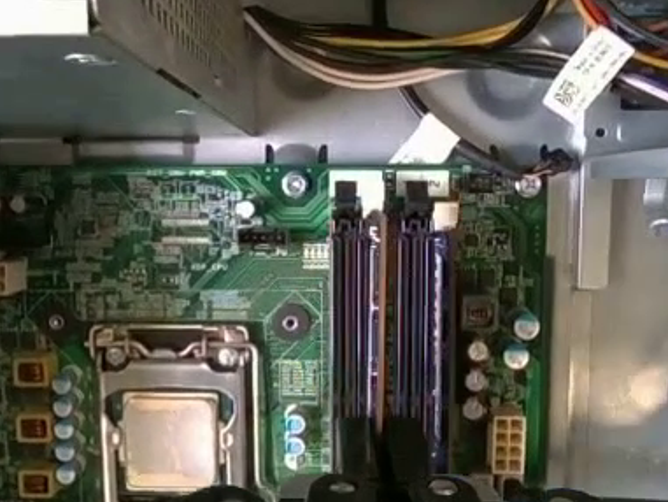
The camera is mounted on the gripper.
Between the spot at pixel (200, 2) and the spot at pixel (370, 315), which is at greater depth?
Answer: spot at pixel (370, 315)
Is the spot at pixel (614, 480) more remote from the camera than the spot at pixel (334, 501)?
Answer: yes
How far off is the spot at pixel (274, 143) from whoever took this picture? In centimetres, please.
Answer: 22.3
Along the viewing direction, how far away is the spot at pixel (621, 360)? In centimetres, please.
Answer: 23.8
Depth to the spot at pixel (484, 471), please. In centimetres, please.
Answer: 21.5
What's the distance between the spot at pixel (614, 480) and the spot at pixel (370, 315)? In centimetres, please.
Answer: 11.5
